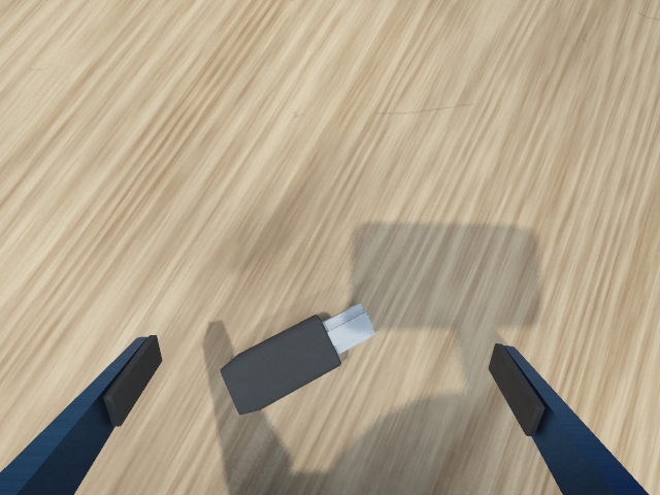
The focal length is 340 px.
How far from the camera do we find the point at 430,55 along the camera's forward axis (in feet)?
0.50

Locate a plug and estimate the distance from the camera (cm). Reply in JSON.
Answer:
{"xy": [293, 358], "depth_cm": 11.1}

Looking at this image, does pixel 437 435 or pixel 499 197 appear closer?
pixel 437 435

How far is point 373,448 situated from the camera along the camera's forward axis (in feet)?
0.39

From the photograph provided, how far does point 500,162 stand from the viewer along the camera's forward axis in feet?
0.48

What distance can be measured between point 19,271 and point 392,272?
5.10 inches

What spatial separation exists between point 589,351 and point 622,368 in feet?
0.05

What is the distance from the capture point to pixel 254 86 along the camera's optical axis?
0.14 metres

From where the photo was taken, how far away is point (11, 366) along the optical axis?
111 millimetres

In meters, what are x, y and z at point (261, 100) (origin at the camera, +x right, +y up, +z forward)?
(-0.028, 0.059, 0.139)

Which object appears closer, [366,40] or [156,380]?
[156,380]

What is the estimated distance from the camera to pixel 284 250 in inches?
5.06

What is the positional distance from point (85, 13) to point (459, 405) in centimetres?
20.8

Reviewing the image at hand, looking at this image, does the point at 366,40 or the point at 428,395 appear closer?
the point at 428,395

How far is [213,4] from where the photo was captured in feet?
0.47

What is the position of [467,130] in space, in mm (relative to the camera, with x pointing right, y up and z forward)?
(59, 50, 148)

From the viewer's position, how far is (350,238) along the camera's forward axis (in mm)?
132
